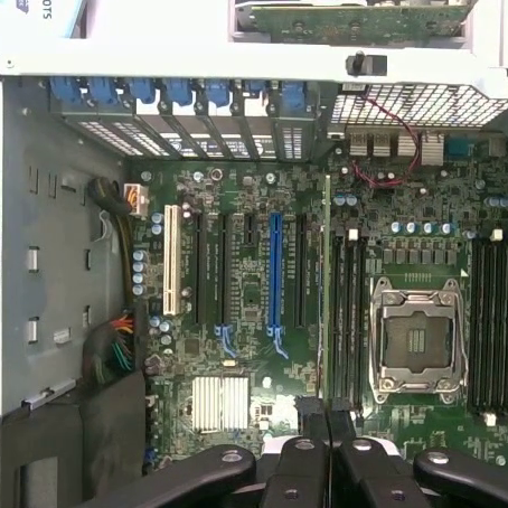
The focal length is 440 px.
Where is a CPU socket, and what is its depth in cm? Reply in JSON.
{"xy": [416, 349], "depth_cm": 35.7}
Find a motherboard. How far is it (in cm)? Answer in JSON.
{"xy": [292, 282], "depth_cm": 35.7}
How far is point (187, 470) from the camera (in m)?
0.093
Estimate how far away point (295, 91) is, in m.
0.231
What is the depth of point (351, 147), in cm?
34.0
